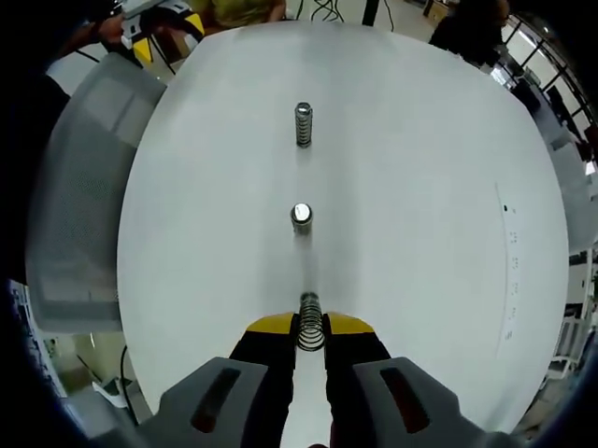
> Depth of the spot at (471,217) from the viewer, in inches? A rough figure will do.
8
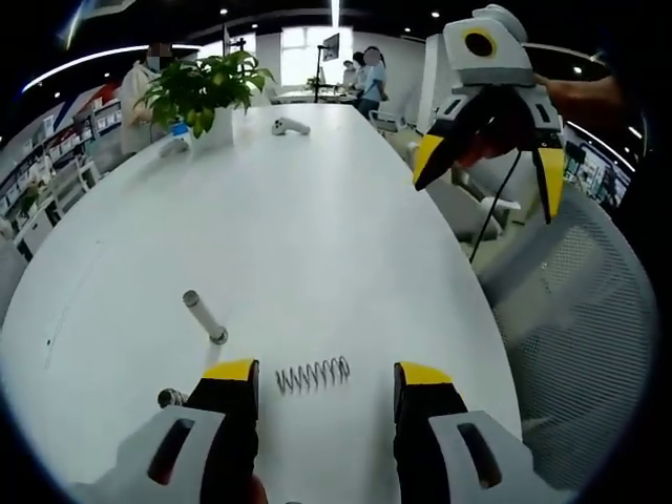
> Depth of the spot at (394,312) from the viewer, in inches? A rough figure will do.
8
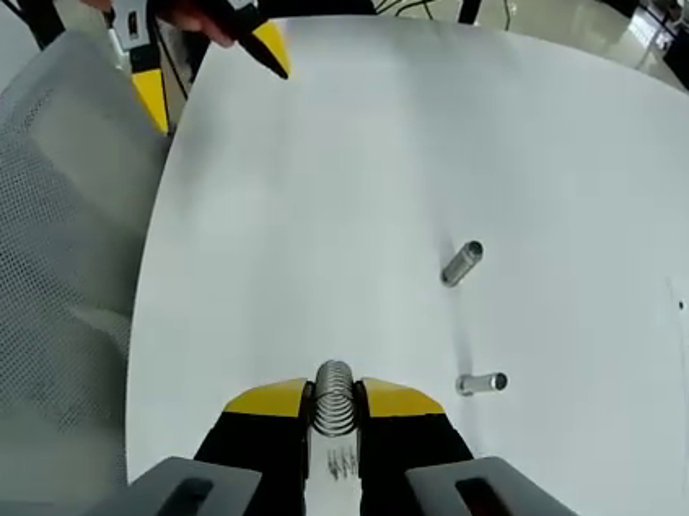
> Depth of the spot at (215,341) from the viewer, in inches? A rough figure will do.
10
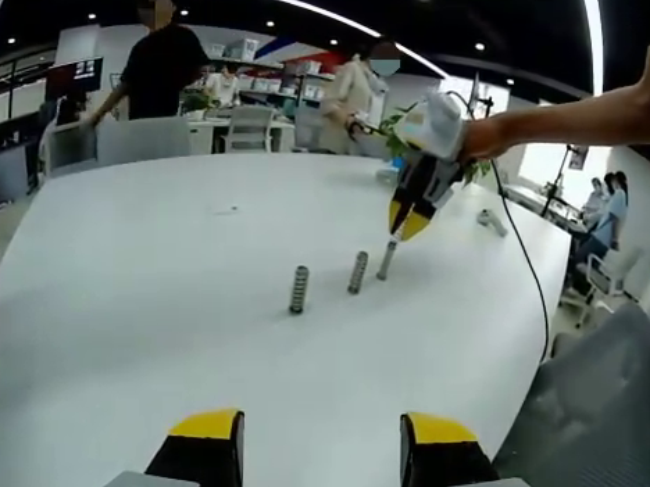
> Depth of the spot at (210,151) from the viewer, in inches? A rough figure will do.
110
